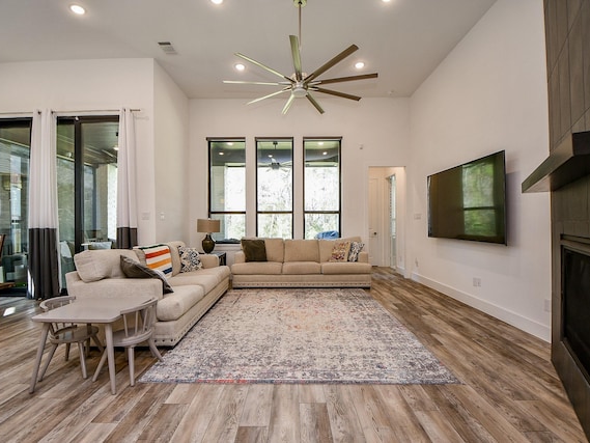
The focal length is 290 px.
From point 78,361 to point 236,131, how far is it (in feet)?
15.9

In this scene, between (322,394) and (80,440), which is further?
(322,394)

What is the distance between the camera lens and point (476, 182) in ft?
12.1

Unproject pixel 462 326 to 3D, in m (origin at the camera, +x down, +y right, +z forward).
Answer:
(1.14, 1.82, 3.17)

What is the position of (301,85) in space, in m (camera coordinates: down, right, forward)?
(-1.55, 0.07, 3.30)

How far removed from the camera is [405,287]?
5065mm

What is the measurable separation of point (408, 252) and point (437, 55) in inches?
138

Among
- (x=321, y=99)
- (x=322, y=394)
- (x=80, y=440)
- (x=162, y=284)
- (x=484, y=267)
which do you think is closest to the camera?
(x=80, y=440)

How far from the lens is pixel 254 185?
6.16 meters

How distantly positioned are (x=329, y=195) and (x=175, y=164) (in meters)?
3.13

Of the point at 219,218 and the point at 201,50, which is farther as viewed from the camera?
the point at 219,218

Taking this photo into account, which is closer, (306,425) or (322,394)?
(306,425)

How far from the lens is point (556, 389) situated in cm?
196

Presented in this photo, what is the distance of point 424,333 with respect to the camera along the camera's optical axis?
9.66 feet

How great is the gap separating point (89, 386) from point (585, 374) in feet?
10.1

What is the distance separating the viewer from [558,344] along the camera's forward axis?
2.15 m

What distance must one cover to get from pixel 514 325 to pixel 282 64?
187 inches

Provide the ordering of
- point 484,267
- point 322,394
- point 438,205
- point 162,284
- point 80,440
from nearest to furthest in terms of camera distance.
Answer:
1. point 80,440
2. point 322,394
3. point 162,284
4. point 484,267
5. point 438,205

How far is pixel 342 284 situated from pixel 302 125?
3.37 meters

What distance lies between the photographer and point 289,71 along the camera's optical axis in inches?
194

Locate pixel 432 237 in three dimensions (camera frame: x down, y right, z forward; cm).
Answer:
(26, 227, 483)

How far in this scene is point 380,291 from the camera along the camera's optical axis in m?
4.84

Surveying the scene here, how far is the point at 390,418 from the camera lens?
1.67m
